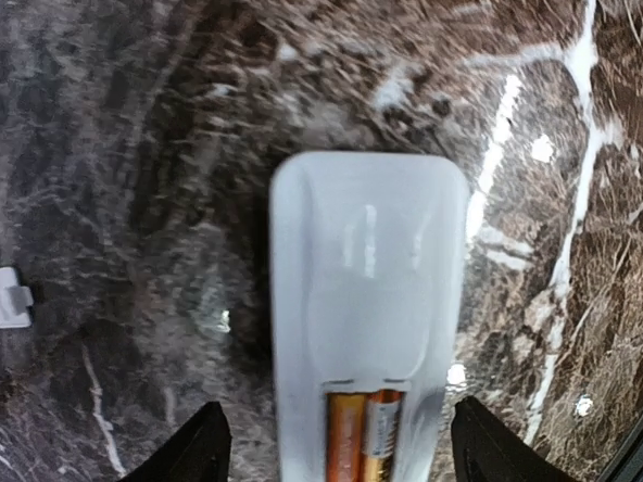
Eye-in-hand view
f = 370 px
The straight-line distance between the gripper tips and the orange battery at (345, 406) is 6 mm.
